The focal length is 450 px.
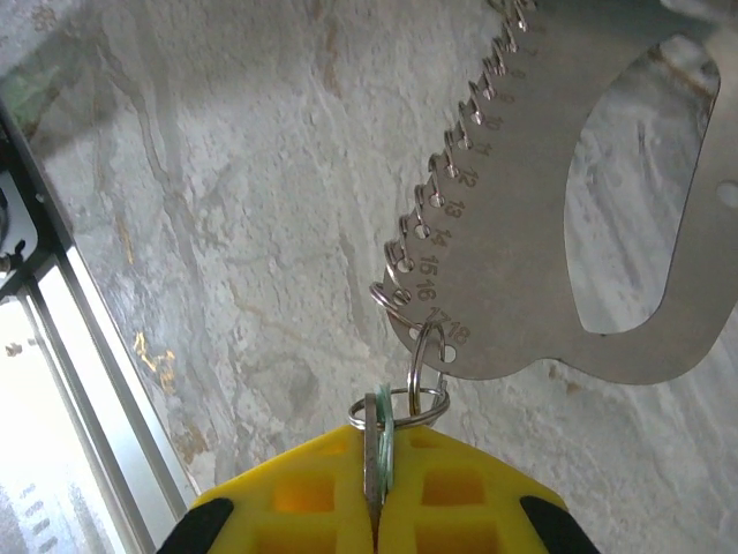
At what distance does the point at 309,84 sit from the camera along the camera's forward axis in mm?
197

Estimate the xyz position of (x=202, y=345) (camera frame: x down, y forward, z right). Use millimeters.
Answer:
(32, 214, -80)

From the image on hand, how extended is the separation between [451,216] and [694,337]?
0.086 metres

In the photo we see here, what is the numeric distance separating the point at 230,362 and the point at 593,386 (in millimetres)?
151

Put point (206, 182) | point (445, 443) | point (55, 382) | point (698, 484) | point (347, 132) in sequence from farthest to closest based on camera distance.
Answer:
point (55, 382)
point (206, 182)
point (347, 132)
point (698, 484)
point (445, 443)

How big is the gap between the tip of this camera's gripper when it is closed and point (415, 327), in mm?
72

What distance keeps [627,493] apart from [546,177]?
108mm

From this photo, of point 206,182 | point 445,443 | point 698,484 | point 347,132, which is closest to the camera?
point 445,443

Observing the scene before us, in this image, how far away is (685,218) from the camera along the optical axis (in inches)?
5.55

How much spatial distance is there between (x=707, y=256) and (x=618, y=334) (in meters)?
0.035

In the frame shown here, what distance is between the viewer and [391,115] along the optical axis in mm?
182

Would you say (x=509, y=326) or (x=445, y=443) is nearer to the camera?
(x=445, y=443)

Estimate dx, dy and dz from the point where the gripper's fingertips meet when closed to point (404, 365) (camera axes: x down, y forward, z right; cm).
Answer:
(-0.1, 8.3, 1.2)

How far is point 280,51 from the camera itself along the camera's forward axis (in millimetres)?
203

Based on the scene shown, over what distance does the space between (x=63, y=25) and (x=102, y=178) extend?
0.099 m

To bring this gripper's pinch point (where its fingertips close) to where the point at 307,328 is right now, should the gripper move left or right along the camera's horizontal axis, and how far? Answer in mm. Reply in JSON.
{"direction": "left", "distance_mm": 28}

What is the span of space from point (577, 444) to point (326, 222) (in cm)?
12.6

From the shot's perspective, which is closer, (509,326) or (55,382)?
(509,326)

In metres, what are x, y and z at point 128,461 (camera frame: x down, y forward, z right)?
(0.095, 0.232, -0.126)

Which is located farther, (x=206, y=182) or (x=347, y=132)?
(x=206, y=182)

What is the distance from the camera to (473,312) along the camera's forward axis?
159 mm

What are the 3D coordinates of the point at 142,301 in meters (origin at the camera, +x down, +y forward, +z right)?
(0.012, 0.230, -0.117)

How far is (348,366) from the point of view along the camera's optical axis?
18.5 centimetres

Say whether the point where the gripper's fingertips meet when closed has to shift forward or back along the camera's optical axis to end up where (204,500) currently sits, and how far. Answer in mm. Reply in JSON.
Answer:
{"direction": "back", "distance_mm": 28}

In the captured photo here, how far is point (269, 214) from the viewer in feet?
0.664

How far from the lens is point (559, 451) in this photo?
154 mm

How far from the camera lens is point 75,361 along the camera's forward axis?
250mm
